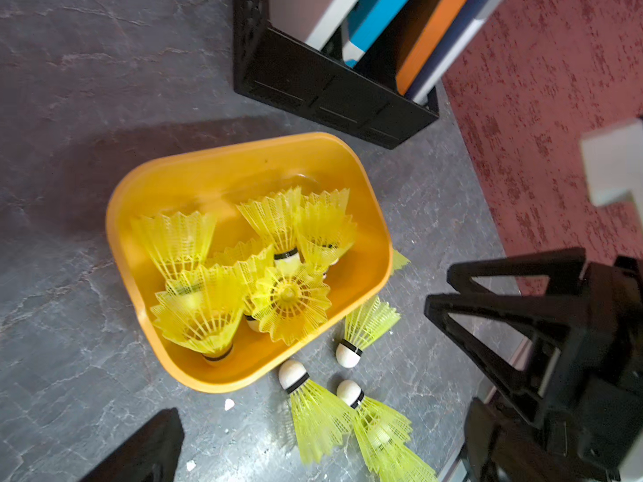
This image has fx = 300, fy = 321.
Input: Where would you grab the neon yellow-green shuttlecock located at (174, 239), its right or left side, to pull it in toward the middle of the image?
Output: Right.
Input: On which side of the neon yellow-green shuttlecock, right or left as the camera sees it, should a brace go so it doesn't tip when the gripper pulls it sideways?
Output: Right.
